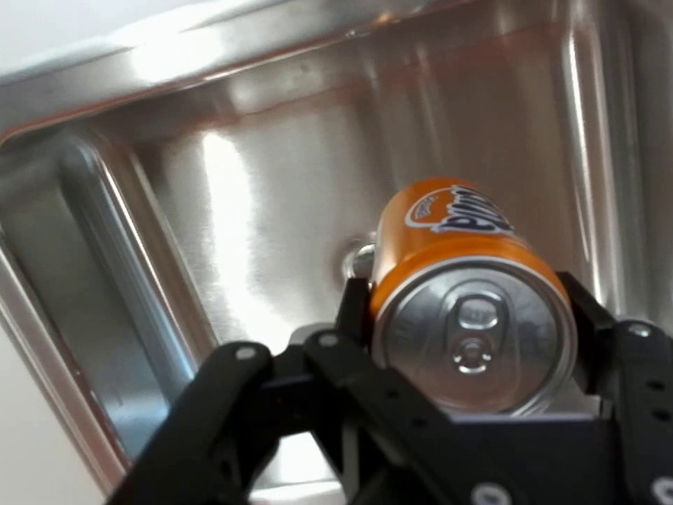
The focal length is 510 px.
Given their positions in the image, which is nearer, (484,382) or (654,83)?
(484,382)

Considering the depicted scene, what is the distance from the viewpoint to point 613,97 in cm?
32.7

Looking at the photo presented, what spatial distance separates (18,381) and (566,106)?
0.437 m

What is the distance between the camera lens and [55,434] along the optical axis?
1.318 feet

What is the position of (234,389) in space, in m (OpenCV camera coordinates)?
(-0.021, 0.028, 0.106)

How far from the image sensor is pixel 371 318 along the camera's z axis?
0.141 meters

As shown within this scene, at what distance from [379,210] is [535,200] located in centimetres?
12.3

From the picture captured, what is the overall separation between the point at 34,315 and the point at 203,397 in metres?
0.311

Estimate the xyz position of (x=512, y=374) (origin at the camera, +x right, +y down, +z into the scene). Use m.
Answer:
(0.049, 0.034, 0.139)

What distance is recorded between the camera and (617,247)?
370 mm

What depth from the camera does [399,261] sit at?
143 mm

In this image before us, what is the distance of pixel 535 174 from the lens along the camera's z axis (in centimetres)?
37.7

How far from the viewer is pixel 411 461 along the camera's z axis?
0.251 feet

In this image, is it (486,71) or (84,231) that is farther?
(84,231)

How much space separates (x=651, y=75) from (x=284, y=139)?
0.253 metres

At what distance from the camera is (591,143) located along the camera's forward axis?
350 millimetres

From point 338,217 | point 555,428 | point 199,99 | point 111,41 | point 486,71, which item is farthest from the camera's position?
point 338,217

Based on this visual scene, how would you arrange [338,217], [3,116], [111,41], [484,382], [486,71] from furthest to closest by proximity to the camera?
1. [338,217]
2. [486,71]
3. [3,116]
4. [111,41]
5. [484,382]

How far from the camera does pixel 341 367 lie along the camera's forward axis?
110mm

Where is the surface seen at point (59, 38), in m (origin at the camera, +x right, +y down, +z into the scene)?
(-0.148, -0.115, 0.281)

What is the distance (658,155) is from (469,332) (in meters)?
0.247

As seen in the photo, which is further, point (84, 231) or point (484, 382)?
point (84, 231)

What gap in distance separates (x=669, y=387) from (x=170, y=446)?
90 mm
